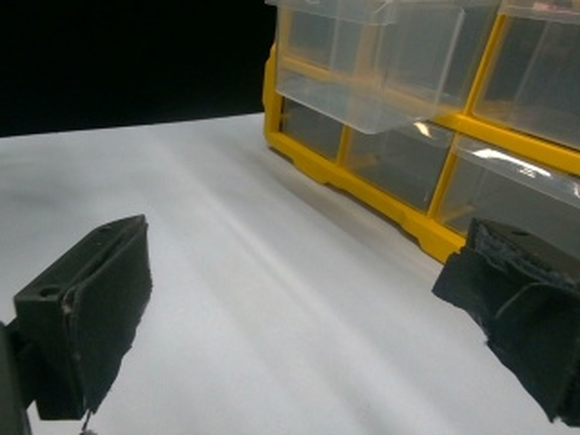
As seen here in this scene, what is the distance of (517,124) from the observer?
0.29 m

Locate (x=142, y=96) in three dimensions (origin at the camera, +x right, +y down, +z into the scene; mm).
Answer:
(-332, -271, 862)

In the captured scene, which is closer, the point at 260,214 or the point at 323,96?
the point at 323,96

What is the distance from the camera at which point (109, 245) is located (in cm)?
7.2

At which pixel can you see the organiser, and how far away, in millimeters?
(386, 205), 390 millimeters

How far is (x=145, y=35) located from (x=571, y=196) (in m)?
0.82

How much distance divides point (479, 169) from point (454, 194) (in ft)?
0.10

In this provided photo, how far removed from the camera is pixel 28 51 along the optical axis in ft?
2.47

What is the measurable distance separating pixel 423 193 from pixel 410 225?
0.104 feet

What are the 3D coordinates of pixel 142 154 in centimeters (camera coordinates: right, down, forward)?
(-18.1, -7.6, 47.0)

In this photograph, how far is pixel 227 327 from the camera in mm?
257

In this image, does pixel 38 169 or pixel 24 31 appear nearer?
pixel 38 169

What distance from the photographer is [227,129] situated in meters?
0.58

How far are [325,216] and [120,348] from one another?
33.2 centimetres

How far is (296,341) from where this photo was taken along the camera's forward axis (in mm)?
255

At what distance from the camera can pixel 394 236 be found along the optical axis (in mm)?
380

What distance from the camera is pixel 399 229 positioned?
15.43 inches
